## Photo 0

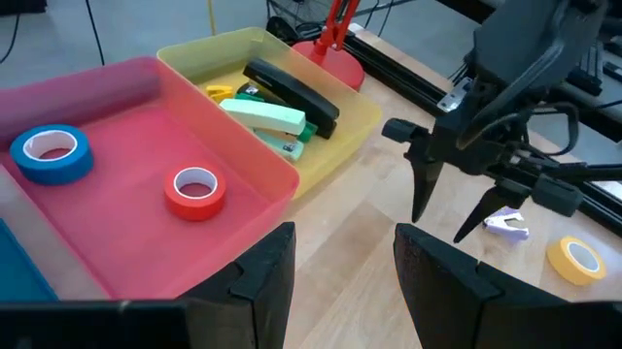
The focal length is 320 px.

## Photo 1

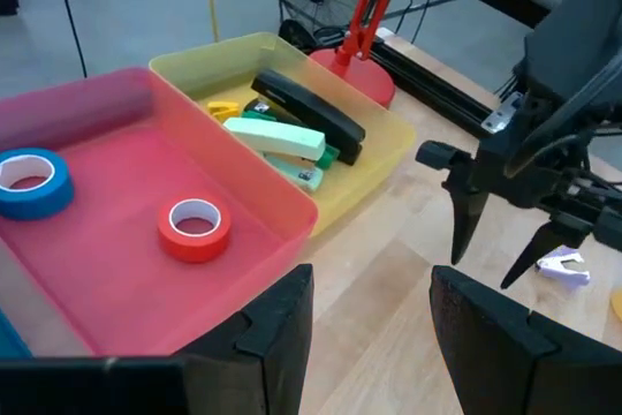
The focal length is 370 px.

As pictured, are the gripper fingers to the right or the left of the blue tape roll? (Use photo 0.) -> Right
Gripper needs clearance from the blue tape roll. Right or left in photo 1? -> Right
